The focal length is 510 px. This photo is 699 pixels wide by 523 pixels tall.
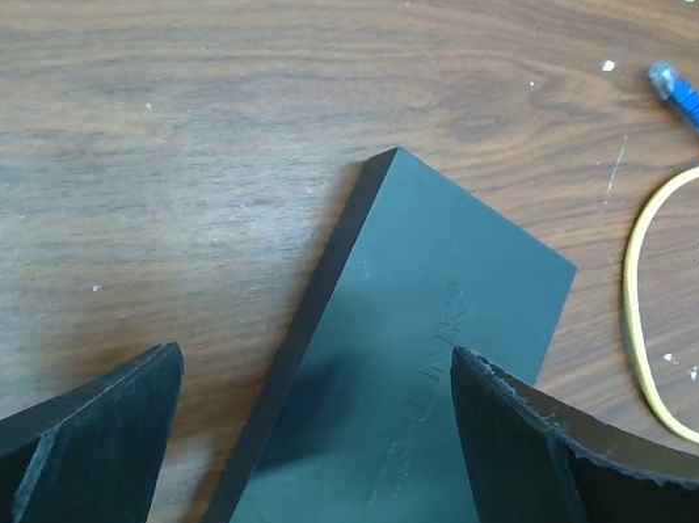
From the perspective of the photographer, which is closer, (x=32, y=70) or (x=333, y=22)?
(x=32, y=70)

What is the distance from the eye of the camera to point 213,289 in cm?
18.1

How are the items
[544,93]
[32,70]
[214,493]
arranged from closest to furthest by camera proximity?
[32,70] → [214,493] → [544,93]

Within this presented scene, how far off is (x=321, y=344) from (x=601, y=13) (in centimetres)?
22.4

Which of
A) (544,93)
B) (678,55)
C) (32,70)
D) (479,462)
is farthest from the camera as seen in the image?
(678,55)

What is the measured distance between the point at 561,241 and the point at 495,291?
7.0 cm

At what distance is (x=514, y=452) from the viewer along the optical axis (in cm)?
9.7

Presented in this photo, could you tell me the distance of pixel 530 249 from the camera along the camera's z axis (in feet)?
0.684

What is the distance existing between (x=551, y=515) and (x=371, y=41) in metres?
0.183

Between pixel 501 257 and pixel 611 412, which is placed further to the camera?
pixel 611 412

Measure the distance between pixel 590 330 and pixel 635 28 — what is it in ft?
0.528

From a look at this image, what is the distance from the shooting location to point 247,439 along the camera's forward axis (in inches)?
6.98

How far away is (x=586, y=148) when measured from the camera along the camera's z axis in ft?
0.840

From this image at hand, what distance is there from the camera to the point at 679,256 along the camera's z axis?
286 millimetres

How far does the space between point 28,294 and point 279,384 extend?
0.085 meters

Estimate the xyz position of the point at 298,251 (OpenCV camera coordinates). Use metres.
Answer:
(-0.019, -0.004, 0.194)

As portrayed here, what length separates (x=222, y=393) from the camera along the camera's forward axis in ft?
0.597

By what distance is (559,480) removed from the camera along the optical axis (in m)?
0.078

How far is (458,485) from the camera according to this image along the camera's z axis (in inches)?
7.62

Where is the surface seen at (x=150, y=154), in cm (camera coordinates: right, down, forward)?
(-6.8, -3.6, 17.2)

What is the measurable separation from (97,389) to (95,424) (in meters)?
0.012

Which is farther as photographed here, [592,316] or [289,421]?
[592,316]

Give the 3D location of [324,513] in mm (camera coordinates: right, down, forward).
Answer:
(-9, 86, 171)
